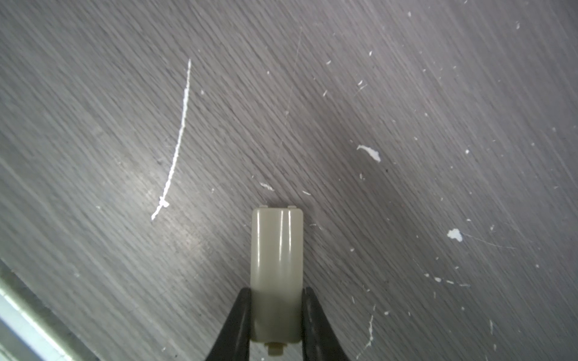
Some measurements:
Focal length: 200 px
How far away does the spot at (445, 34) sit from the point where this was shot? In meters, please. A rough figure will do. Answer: 0.12 metres.
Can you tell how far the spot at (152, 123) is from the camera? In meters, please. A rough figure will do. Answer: 0.10 metres.
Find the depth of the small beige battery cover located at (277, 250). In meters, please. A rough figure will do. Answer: 0.09 metres.
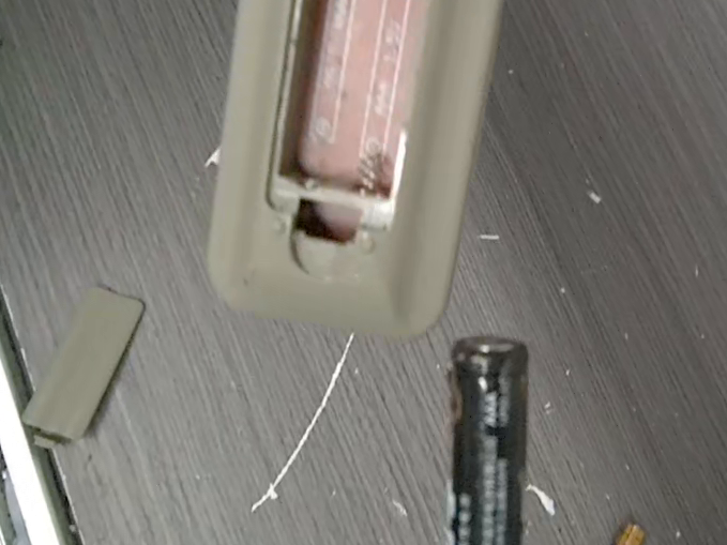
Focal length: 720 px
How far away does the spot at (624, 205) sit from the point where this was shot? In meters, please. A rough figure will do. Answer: 0.34 metres.
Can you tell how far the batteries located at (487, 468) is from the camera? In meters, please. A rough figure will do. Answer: 0.09 metres.
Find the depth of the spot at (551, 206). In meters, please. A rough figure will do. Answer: 0.34 metres.
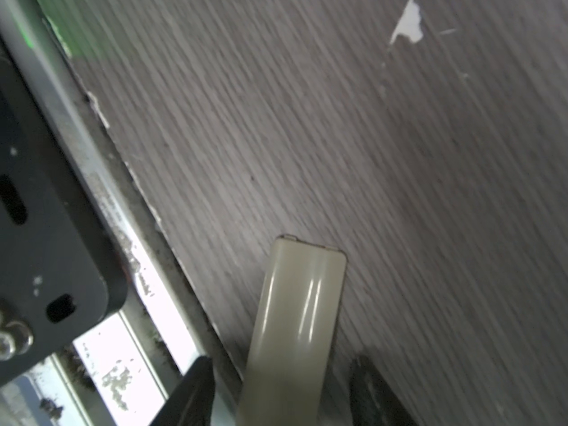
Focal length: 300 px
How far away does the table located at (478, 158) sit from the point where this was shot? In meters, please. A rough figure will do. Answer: 0.09 metres.
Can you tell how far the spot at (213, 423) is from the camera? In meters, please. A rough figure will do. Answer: 0.07 metres.
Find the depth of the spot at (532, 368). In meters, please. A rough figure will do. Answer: 0.09 metres.
